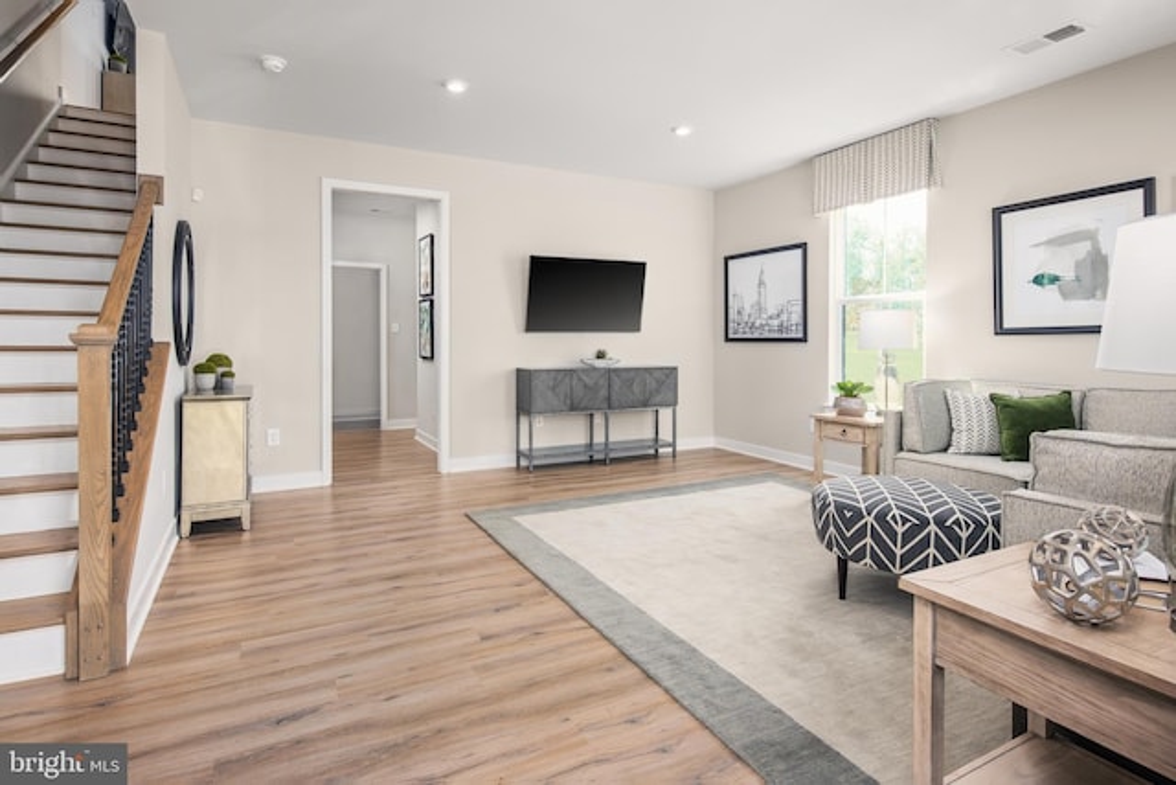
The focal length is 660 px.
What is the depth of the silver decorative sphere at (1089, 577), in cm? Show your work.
Edges: (1030, 578), (1138, 578)
True span ≈ 17.6 cm
Span in pixels = 1138 − 1030 = 108 px
Distance from the camera = focal length × true span / span in pixels = 660 × 17.6 / 108 = 107.6 cm
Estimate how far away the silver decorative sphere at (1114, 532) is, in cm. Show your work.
Edges: (1085, 511), (1146, 548)
True span ≈ 13.5 cm
Span in pixels = √((1146 − 1085)² + (548 − 511)²) = 71 px
Distance from the camera = focal length × true span / span in pixels = 660 × 13.5 / 71 = 125.5 cm
